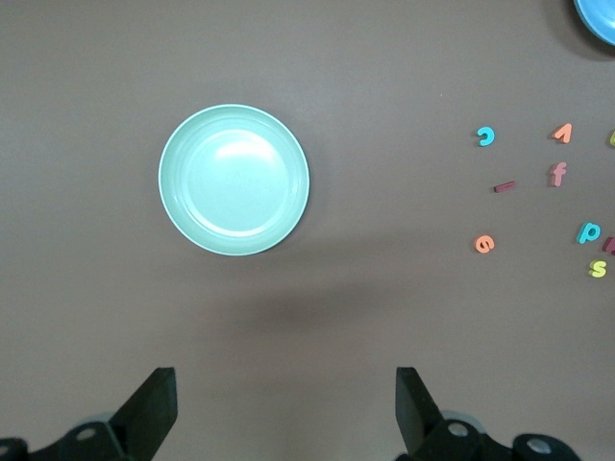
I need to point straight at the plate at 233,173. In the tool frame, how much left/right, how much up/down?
0.093 m left, then 0.115 m up
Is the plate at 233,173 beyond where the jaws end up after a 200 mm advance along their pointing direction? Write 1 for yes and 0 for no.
1
